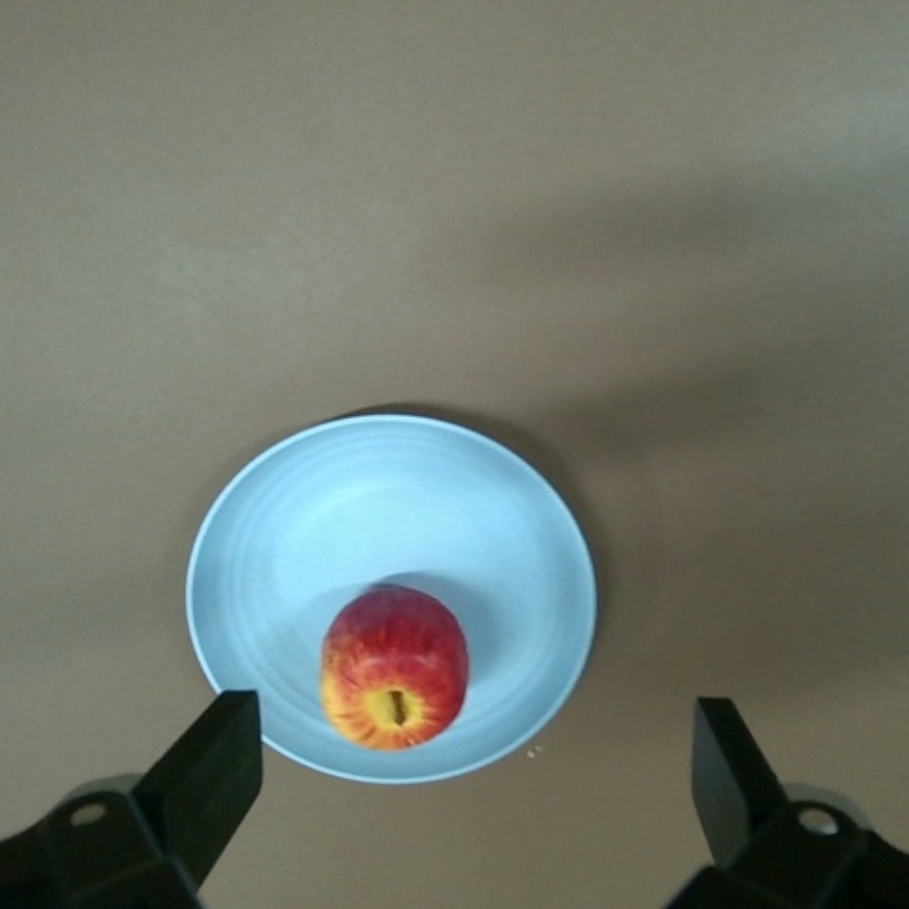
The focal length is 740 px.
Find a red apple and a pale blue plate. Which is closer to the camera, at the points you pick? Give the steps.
Red apple: at (394, 667), depth ≈ 32.2 cm
Pale blue plate: at (292, 548), depth ≈ 36.8 cm
Comparison: 32.2 < 36.8
Answer: red apple
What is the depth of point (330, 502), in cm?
36.1
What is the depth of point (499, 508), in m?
0.364
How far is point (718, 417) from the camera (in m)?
0.367
